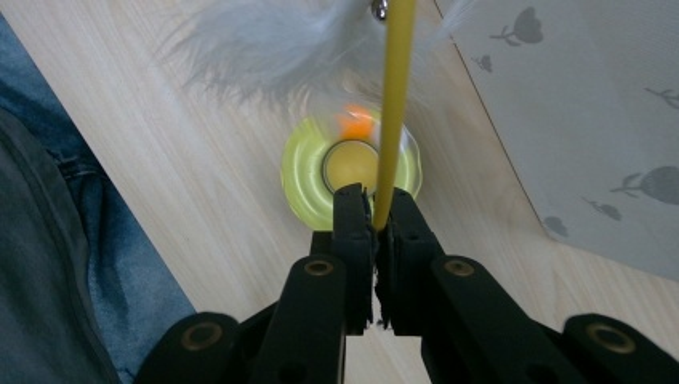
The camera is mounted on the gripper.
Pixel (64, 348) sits 27.0cm from the camera.
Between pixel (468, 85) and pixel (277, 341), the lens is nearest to pixel (277, 341).
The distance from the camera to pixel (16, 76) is 27.2cm.
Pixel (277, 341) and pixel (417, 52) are 25.0cm apart.
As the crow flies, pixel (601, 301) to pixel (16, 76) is 50.4cm.
